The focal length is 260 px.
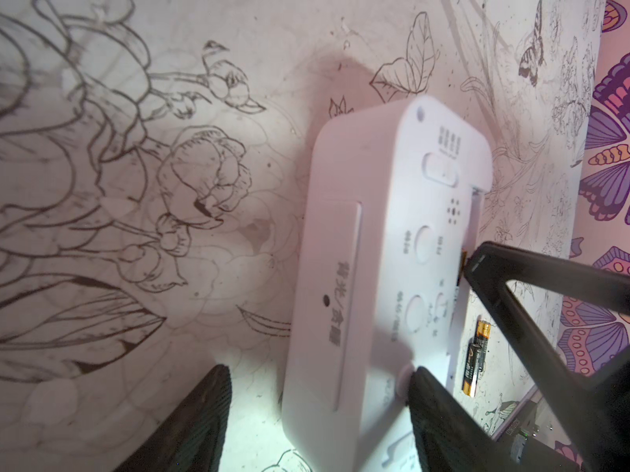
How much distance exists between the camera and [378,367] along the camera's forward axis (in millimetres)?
81

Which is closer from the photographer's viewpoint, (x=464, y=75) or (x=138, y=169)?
(x=138, y=169)

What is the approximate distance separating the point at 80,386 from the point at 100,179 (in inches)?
2.16

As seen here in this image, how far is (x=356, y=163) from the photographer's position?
85 millimetres

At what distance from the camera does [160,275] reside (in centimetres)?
8.5

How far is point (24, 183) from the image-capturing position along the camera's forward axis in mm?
66

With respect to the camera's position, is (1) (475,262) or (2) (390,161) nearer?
(2) (390,161)

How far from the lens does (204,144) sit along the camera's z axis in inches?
3.50

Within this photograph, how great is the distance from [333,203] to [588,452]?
11.0 cm

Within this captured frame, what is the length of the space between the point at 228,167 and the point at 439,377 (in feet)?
0.369

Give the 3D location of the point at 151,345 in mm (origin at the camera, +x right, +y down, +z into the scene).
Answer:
(-52, 33, 86)

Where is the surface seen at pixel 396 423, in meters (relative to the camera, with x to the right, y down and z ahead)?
(0.028, 0.060, 0.091)

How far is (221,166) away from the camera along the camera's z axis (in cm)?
9.3

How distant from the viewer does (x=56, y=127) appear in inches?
2.67

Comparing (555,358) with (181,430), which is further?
(555,358)

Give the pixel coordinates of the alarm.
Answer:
(384,266)

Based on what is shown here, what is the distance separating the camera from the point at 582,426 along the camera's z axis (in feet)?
0.280

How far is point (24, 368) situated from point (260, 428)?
8.2 cm
